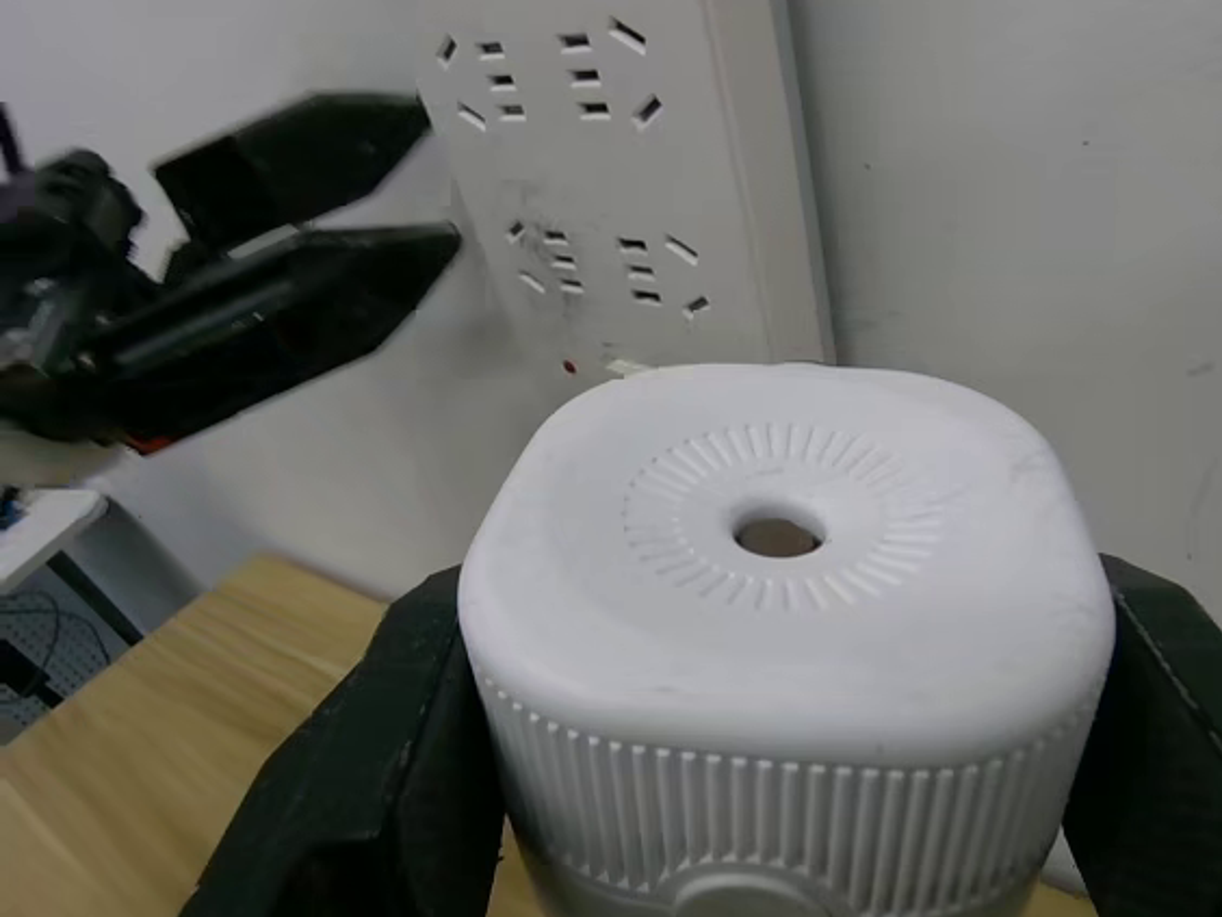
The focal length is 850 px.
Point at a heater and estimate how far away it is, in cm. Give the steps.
Position in the image: (781, 679)
Edges: (477, 683), (1103, 683)
Span in pixels = 1103 - 477 = 626 px
True span ≈ 4.9 cm
Distance from the camera = focal length · true span / span in pixels = 850 · 4.9 / 626 = 6.7 cm
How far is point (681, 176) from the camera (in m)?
0.16
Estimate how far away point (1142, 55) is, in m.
0.14
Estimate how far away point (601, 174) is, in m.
0.17
